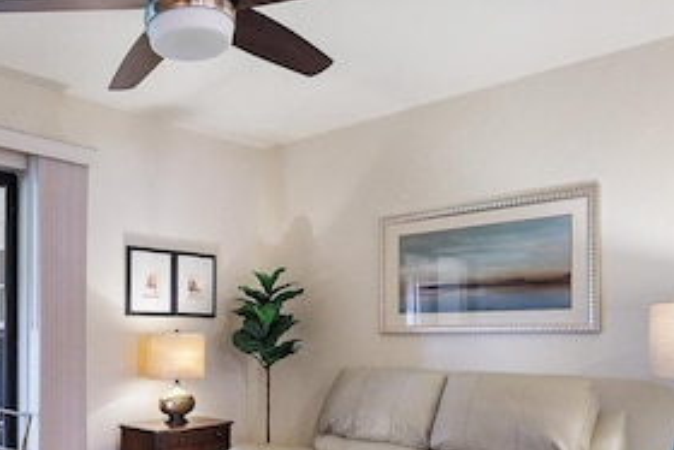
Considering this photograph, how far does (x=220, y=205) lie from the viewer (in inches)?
172

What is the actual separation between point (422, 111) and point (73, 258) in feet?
7.28

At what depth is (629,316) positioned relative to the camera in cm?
339

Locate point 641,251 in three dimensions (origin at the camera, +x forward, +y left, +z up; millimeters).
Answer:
(3421, -1343, -165)

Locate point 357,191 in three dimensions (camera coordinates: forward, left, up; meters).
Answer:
(4.37, -0.08, 0.19)

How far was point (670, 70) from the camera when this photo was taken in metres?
3.50

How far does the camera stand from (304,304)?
4479 millimetres

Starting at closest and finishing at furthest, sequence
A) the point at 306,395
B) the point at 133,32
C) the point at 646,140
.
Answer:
the point at 133,32 < the point at 646,140 < the point at 306,395

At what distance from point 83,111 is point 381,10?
170 cm

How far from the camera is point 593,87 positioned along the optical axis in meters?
3.67

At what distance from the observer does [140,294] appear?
372 centimetres

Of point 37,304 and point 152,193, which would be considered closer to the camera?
point 37,304

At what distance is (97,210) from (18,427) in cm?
132

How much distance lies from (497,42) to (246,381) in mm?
2492

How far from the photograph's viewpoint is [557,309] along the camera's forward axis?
11.6 feet

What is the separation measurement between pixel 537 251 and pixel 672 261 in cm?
56

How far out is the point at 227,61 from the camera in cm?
329

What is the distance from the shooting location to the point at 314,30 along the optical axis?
3.07 metres

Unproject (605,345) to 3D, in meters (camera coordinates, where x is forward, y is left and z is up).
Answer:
(3.42, -1.23, -0.61)

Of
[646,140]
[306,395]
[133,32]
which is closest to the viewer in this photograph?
[133,32]

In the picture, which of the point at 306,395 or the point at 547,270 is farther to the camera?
the point at 306,395

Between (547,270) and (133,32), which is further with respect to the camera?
(547,270)

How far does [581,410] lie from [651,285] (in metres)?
0.69
